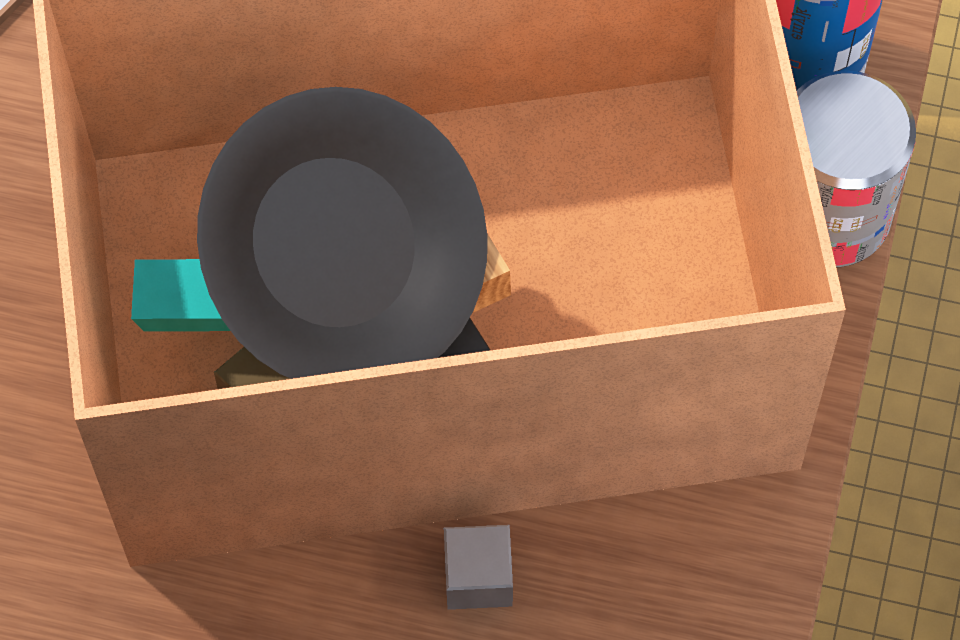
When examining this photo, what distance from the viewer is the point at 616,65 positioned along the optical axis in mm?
1631

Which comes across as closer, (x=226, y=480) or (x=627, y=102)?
(x=226, y=480)

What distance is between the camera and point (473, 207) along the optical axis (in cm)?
147.6

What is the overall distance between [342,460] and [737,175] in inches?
12.47

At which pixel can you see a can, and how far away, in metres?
(857, 156), 1.518 metres

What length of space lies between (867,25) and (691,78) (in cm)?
13.8

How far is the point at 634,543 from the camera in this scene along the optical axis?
154.4 cm

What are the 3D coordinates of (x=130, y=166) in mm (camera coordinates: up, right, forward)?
(91, -207, 1638)

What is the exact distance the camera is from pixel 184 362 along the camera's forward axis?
1587 millimetres

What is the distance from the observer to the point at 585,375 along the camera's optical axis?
1386mm

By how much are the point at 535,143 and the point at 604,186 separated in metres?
0.050

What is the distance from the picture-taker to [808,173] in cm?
139.1

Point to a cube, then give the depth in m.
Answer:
[478, 567], 1.501 m

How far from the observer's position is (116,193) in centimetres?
163.1

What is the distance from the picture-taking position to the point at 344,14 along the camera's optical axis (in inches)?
60.25

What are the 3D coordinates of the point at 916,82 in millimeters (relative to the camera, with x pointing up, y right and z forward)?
(143, 262, 1661)

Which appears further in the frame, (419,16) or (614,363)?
(419,16)

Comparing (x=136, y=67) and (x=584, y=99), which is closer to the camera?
(x=136, y=67)

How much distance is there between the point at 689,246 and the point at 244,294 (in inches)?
12.02
